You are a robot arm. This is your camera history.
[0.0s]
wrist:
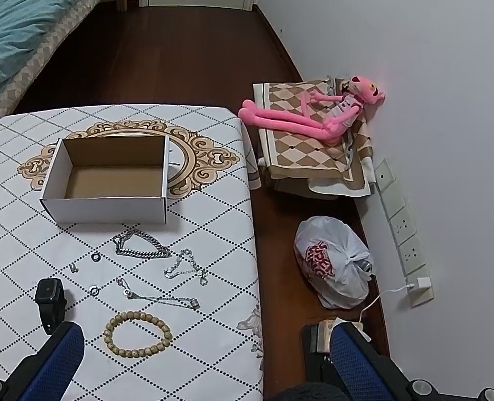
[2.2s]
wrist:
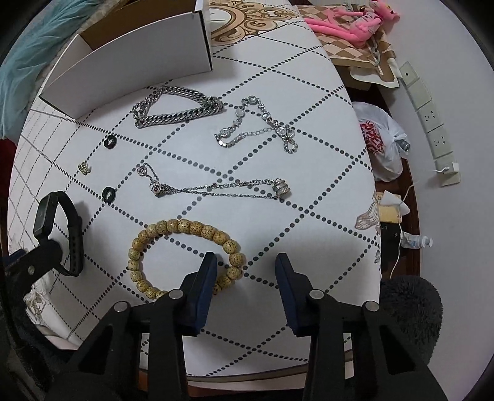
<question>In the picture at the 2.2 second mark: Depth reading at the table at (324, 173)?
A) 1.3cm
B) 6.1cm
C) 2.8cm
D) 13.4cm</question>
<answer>D) 13.4cm</answer>
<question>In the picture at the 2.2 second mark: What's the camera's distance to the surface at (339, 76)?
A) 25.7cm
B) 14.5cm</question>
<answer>B) 14.5cm</answer>
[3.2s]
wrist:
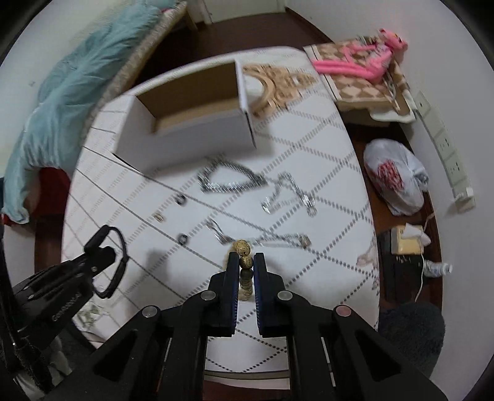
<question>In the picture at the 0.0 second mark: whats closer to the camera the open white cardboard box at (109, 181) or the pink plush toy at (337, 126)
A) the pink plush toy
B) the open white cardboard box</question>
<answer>B) the open white cardboard box</answer>
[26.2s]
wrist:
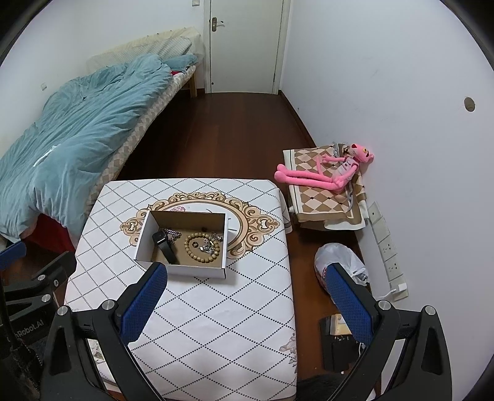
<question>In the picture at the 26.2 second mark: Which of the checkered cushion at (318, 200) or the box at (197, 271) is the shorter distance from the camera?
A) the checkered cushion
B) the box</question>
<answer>B) the box</answer>
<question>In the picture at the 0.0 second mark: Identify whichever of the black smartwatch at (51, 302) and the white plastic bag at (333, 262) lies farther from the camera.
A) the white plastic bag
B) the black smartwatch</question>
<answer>A) the white plastic bag</answer>
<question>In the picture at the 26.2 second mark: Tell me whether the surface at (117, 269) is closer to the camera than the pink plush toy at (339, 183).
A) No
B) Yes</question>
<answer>B) Yes</answer>
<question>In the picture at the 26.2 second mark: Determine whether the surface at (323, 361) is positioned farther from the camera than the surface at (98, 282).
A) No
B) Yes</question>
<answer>B) Yes</answer>
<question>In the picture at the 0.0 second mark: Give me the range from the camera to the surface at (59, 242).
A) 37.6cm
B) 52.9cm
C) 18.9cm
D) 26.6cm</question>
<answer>A) 37.6cm</answer>
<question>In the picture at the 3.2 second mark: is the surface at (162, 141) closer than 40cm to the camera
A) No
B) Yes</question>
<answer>B) Yes</answer>
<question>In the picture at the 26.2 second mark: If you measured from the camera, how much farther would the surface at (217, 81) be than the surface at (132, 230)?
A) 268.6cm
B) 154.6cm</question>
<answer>B) 154.6cm</answer>
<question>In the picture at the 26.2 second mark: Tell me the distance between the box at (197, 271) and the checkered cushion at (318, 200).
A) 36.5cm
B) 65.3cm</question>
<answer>B) 65.3cm</answer>
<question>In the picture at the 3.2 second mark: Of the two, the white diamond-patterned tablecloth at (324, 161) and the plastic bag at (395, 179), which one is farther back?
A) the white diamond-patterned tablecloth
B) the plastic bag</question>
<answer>B) the plastic bag</answer>
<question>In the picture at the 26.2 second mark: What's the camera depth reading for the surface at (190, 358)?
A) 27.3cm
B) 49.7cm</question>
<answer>A) 27.3cm</answer>
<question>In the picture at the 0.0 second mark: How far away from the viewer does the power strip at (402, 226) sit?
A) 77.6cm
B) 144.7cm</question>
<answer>A) 77.6cm</answer>
